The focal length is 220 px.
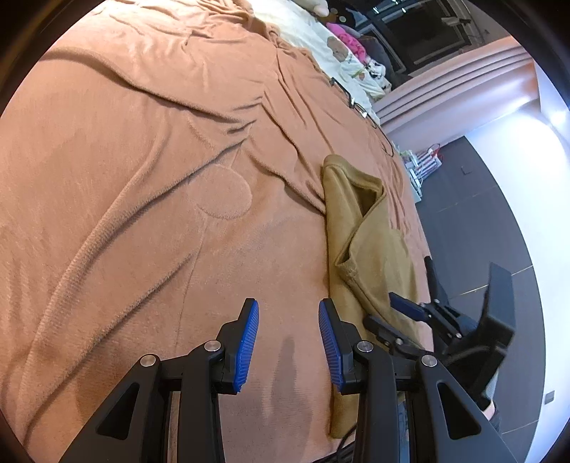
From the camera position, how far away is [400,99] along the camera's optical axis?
3.927 ft

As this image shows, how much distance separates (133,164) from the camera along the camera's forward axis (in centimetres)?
11.3

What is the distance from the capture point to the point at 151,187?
11.9 centimetres

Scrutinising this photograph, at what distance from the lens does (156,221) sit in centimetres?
11.9

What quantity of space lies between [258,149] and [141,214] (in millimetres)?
144

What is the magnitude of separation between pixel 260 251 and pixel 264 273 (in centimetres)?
1.8

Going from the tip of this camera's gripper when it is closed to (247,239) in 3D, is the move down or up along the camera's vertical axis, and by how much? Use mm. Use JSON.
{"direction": "up", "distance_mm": 40}

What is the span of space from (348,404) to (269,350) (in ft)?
0.319

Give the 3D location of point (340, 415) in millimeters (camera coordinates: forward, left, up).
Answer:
(150, -48, -150)

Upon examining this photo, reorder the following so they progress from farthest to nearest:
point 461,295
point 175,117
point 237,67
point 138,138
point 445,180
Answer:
point 445,180
point 461,295
point 237,67
point 175,117
point 138,138

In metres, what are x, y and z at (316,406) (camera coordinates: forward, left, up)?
(0.152, -0.026, -0.136)

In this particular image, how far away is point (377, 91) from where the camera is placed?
1.266 m

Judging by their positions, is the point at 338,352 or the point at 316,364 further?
the point at 316,364

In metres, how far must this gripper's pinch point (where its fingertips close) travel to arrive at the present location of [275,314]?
0.035

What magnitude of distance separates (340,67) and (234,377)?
54.51 inches

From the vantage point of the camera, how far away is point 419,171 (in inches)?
59.86

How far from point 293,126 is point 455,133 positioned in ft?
6.320

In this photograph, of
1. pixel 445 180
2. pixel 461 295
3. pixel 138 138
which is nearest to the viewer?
pixel 138 138

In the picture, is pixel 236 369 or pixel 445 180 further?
pixel 445 180

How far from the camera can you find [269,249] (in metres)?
0.179

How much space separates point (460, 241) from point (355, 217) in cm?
157.1

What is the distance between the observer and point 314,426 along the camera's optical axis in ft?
0.461

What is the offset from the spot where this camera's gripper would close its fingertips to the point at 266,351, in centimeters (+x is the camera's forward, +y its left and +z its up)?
(1.3, 1.4, -3.9)

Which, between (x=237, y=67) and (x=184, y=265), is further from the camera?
(x=237, y=67)

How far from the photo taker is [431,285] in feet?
1.885

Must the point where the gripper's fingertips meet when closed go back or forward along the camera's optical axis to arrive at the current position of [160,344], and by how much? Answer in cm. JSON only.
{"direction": "back", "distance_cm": 3.3}

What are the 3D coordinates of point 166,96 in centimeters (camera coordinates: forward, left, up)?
(14.3, 10.9, 13.7)
